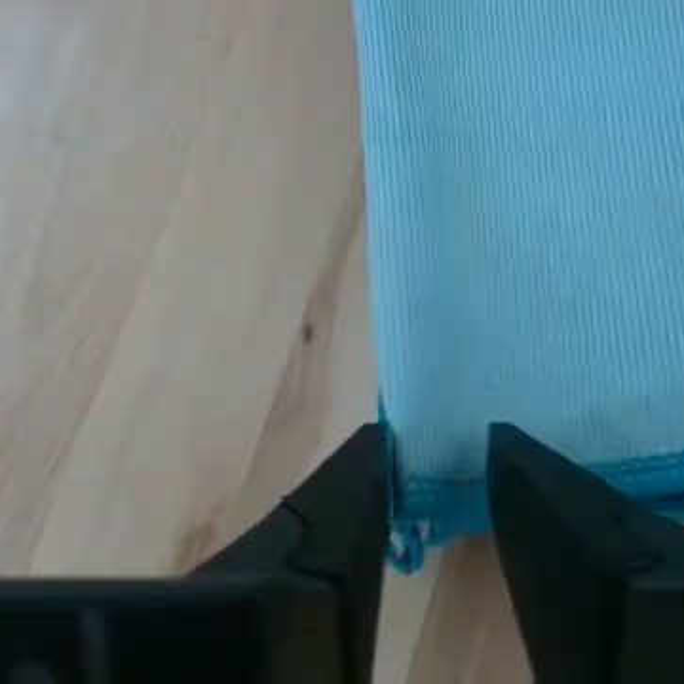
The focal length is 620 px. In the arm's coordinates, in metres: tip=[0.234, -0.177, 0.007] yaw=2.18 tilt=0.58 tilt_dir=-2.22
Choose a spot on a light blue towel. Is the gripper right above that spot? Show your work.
Light blue towel: at (616, 310)
Going straight down, the gripper lands at: (440, 455)
Gap right in the picture ≈ 0.032 m
Gap up in the picture ≈ 0.027 m
Picture right, in the arm's axes = (cos(yaw), sin(yaw)) = (cos(2.18), sin(2.18)) = (-0.572, 0.820)
Picture up, in the arm's axes = (-sin(yaw), cos(yaw)) = (-0.820, -0.572)
Move = gap right · picture right + gap up · picture up = 0.032 · (-0.572, 0.820) + 0.027 · (-0.820, -0.572) = (-0.040, 0.011) m
New position = tip + move = (0.234, -0.177) + (-0.040, 0.011) = (0.194, -0.166) m
Length of the move = √((-0.040)² + 0.011²) = 0.041 m
Lined up (within 0.02 m)? 0.041 ≥ 0.02, so no
